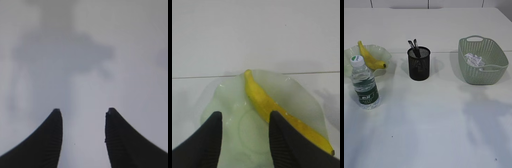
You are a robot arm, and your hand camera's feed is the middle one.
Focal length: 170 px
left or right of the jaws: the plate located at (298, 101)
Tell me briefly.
Right, no doubt.
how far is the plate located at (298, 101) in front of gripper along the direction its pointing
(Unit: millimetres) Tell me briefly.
203mm in the pointing direction.
